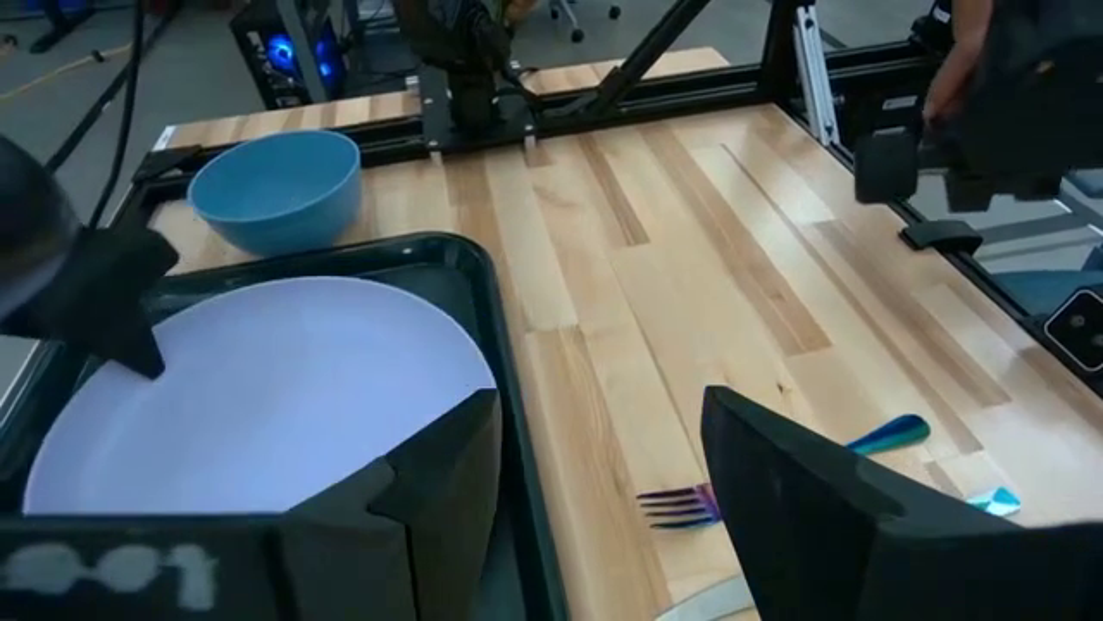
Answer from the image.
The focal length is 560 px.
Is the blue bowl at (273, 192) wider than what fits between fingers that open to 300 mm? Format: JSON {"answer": false}
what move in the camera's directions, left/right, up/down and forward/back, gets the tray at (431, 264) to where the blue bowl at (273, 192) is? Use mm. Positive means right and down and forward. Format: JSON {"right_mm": -171, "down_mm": -77, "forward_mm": 54}
